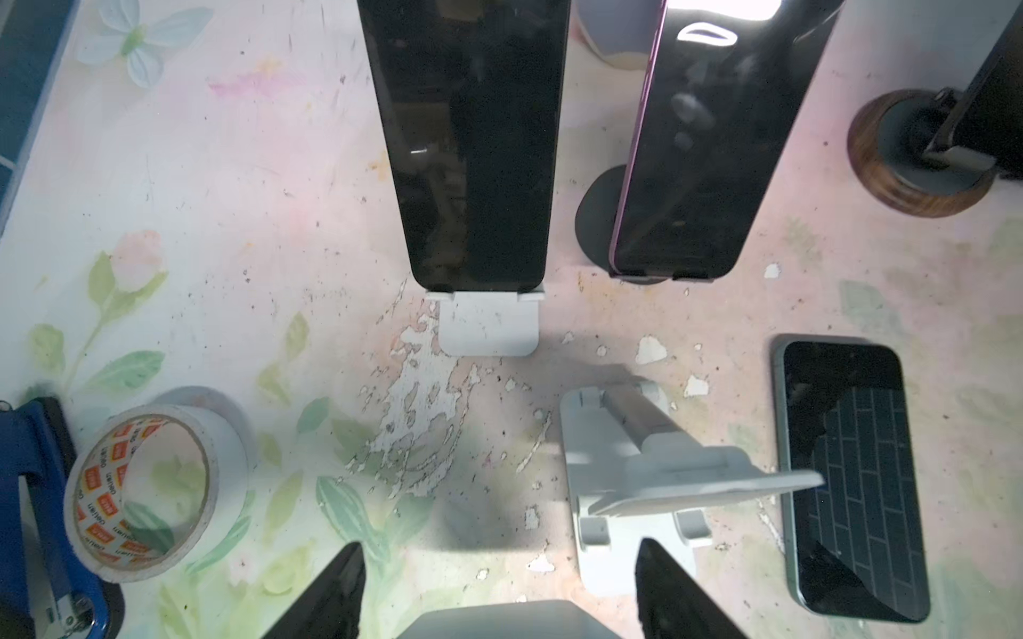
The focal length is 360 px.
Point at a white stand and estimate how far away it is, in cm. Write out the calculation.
Location: (488, 322)
Endpoints: (439, 325), (538, 320)
Size in pixels = sqrt((538 - 439)**2 + (325 - 320)**2) = 99 px
Actual size ~ 6.6 cm
Distance from the camera = focal length * actual size / size in pixels = 360 * 6.6 / 99 = 24.0 cm
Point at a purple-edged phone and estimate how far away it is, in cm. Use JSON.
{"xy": [737, 51], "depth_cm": 15.2}
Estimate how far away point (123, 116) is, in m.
0.293
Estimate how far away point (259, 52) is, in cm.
30.0
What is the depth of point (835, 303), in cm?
24.0
